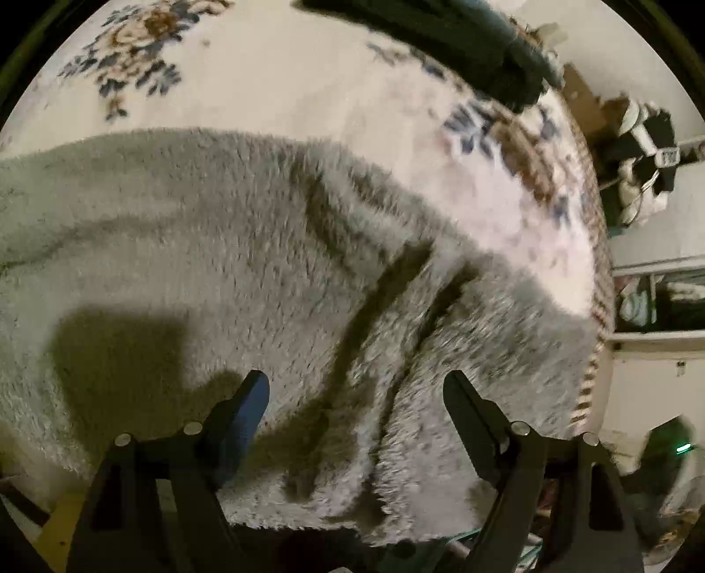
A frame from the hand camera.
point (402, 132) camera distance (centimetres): 19.5
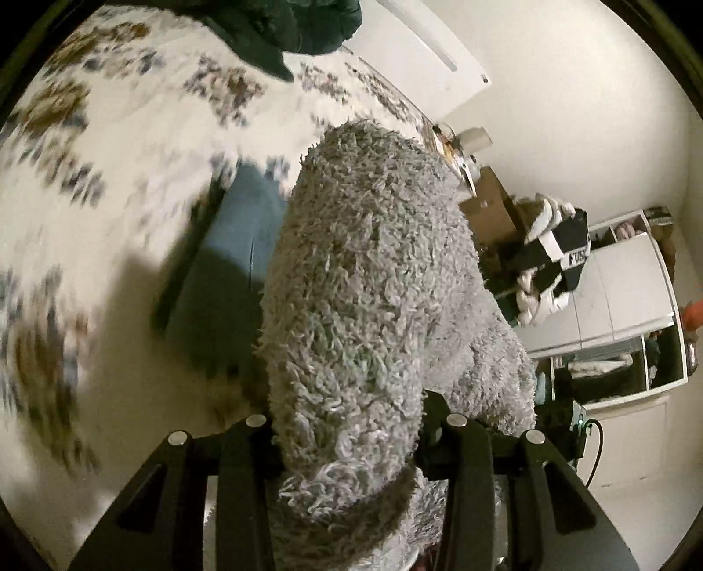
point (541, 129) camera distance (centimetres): 110.8
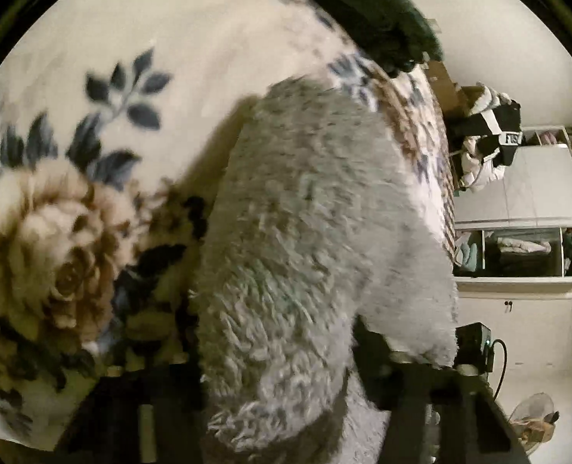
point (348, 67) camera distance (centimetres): 20.8
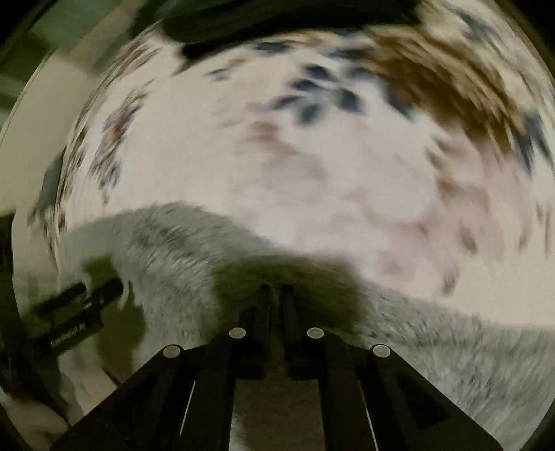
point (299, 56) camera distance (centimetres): 14.8
